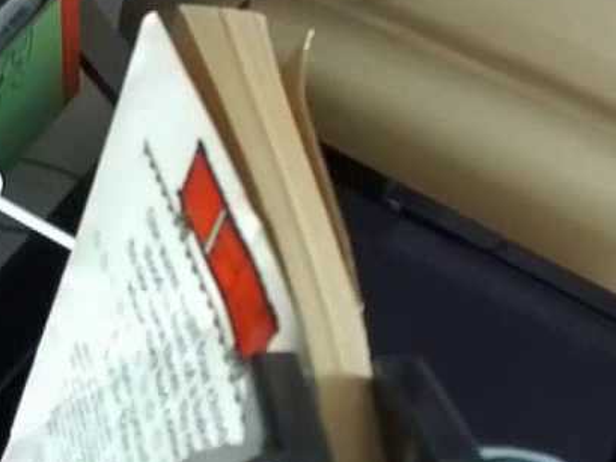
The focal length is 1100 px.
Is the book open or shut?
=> Mostly shut
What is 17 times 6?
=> 17 times 6 is 102.
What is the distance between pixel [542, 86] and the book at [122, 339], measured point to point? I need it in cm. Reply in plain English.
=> 156 cm
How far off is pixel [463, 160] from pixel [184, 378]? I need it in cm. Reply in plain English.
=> 153 cm
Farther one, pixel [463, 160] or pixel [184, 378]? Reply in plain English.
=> That would be pixel [463, 160].
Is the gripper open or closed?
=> The gripper is partly open, with its fingers apart around the book's edge.
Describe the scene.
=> A worn book with a white cover, printed text and a red patch is tilted in the foreground, with its tan page edges showing. Dark, blurry gripper fingers are at the bottom of the view. Behind are a dark surface, a large beige object and part of a green object with a red-orange edge.
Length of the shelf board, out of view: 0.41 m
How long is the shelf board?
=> The shelf board is 0.41 m long.
